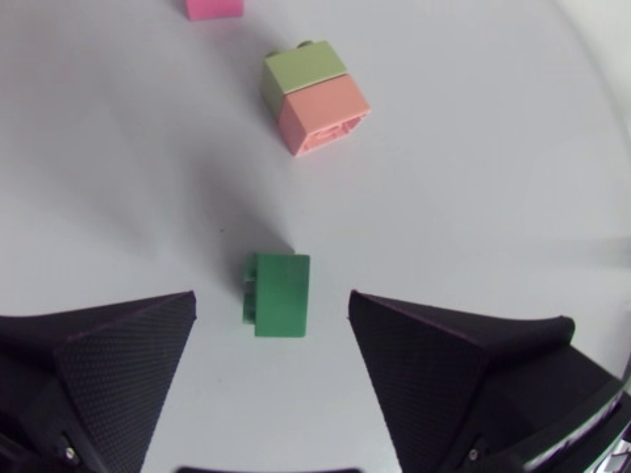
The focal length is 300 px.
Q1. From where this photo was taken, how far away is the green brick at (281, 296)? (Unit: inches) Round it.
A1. The depth is 4 in.

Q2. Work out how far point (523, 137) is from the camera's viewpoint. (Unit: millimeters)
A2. Depth: 179 mm.

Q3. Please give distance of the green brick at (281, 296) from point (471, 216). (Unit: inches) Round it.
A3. 5 in or so.

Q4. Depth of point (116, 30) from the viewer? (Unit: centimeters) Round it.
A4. It's about 12 cm away.

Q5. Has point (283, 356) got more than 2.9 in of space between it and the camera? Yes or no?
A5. Yes

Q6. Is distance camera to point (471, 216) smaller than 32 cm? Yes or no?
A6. Yes

